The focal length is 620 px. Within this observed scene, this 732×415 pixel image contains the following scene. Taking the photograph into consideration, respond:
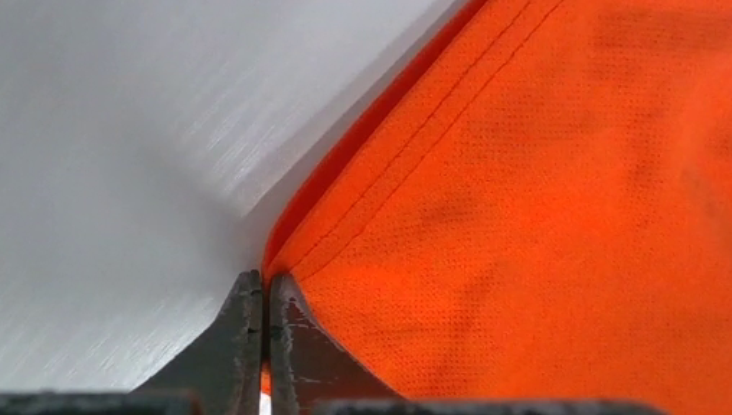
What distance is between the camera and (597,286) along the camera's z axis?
191 millimetres

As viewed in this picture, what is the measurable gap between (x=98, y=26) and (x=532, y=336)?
0.467 feet

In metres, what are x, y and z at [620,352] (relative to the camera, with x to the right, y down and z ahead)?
(0.076, 0.044, 0.201)

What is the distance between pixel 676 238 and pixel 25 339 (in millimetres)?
182

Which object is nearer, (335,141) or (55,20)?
(55,20)

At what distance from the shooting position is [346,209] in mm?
156

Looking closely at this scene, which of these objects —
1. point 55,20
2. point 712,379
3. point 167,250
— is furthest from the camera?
point 712,379

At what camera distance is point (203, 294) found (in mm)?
148

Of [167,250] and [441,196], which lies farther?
[441,196]

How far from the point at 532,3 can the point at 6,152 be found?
130mm

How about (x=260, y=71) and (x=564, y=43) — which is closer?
(x=260, y=71)

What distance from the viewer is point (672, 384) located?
8.35 inches

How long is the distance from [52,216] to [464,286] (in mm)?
107

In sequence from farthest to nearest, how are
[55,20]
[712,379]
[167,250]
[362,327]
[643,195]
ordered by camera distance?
[712,379] → [643,195] → [362,327] → [167,250] → [55,20]

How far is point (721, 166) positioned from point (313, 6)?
132 millimetres

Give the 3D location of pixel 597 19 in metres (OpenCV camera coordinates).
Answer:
(0.059, -0.049, 0.170)

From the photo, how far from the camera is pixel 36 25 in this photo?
120 mm

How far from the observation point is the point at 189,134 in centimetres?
13.8

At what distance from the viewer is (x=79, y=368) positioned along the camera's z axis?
5.53 inches

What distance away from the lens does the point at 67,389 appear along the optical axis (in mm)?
140

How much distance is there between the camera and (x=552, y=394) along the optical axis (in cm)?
19.5

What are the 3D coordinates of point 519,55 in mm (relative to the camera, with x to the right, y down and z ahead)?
(38, -39, 165)

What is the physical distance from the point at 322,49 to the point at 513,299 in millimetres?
88
